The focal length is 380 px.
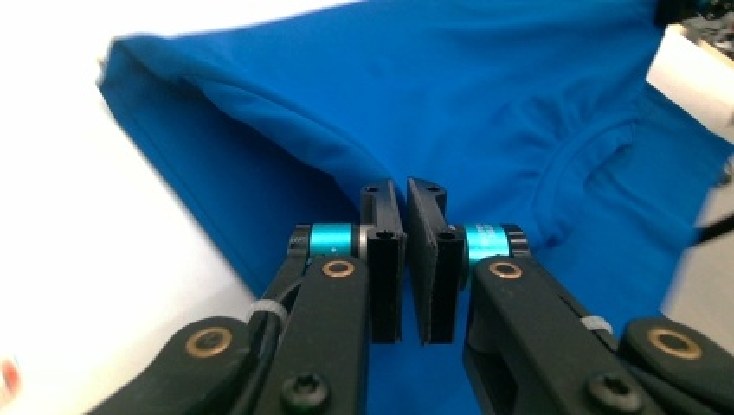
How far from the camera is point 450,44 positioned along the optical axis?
238 millimetres

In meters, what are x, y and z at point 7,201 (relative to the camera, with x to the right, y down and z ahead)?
(-0.126, -0.002, 0.131)

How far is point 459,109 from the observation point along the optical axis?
0.695ft

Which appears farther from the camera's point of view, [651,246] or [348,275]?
[651,246]

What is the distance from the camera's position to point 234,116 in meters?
0.158

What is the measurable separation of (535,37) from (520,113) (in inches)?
2.97

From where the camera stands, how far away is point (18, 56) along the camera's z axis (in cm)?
16.3

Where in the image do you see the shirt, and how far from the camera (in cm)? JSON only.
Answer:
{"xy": [483, 104], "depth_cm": 21.9}

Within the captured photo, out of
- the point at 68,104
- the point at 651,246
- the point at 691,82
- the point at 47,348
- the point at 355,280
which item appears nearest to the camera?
the point at 355,280

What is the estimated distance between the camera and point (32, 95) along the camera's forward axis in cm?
15.5

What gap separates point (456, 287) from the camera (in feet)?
0.282

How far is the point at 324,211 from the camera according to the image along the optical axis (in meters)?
0.162

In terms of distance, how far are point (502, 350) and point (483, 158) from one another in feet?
0.489

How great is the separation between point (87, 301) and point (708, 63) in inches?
21.23

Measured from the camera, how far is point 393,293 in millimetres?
88

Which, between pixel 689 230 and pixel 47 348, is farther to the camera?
pixel 689 230

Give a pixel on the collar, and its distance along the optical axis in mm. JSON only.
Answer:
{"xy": [572, 163], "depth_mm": 214}

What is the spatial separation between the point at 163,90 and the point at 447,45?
166mm

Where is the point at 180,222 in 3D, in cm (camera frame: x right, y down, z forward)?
(-7.2, 0.6, 14.4)
